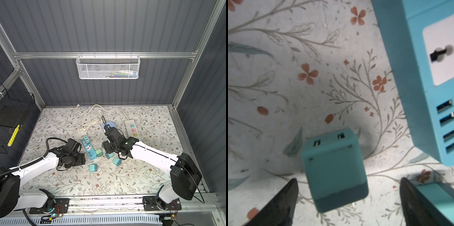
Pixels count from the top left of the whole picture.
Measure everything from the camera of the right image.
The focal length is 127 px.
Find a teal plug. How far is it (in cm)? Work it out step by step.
Pixel: (333, 171)
Endpoints: (306, 178), (363, 162)
Span in pixels = √((363 − 306)² + (178 − 162)²) = 59 px
True span ≈ 3.9 cm
Depth = focal length × true span / span in pixels = 127 × 3.9 / 59 = 8.4 cm
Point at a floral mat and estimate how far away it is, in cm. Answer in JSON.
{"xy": [246, 98], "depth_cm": 9.2}
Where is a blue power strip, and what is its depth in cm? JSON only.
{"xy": [441, 78], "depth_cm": 8.2}
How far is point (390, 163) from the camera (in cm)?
12.4
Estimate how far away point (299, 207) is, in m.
0.115
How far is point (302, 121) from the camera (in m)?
0.102
